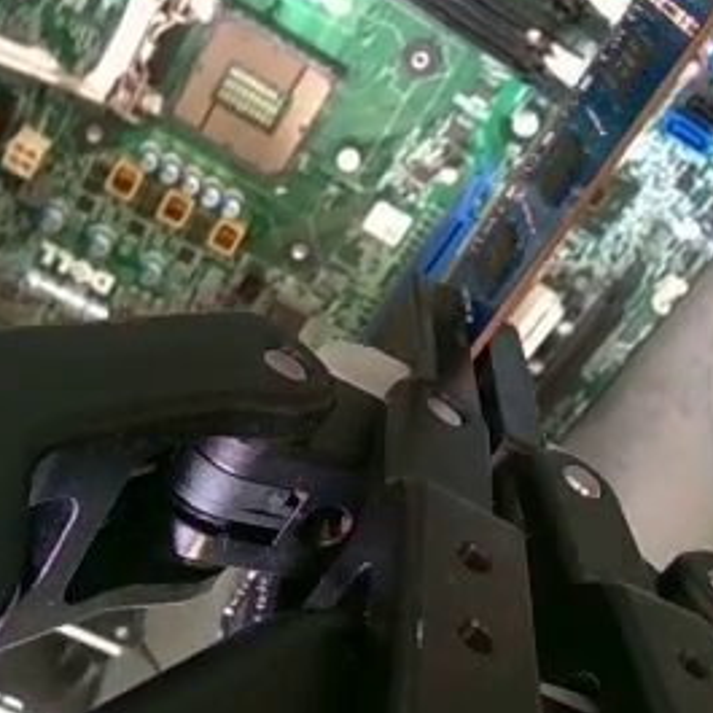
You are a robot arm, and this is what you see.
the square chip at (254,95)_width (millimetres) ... 40
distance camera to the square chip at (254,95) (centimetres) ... 33
